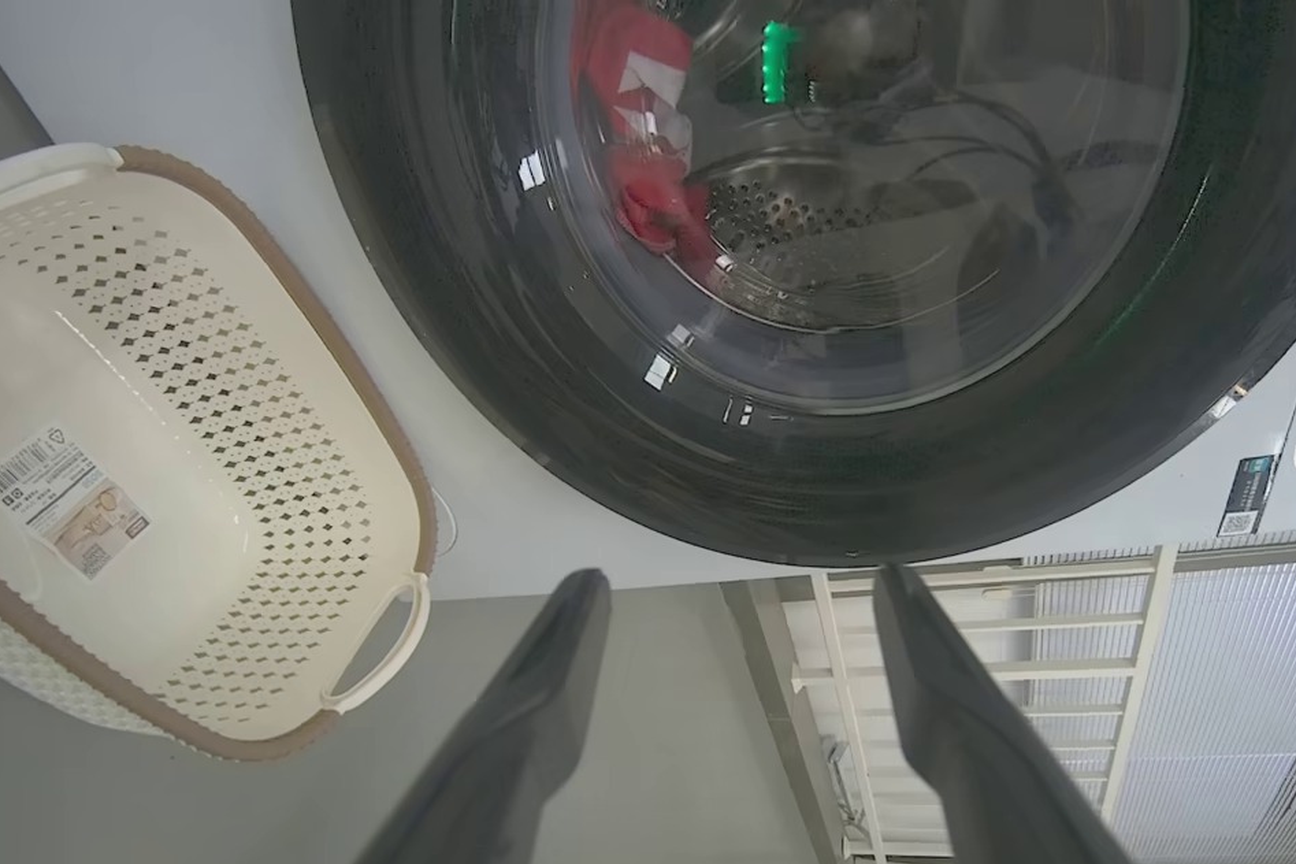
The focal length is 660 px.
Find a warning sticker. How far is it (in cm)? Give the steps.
Location: (48, 484)
Endpoints: (35, 533), (99, 468)
Span in pixels = √((99 - 35)² + (533 - 468)²) = 91 px
Physical span ≈ 5.2 cm
Depth = focal length × physical span / span in pixels = 660 × 5.2 / 91 = 37.7 cm
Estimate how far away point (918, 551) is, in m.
0.422
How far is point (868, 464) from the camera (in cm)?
41.4
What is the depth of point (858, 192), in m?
0.415
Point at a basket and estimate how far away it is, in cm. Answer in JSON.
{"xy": [152, 508], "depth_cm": 44.0}
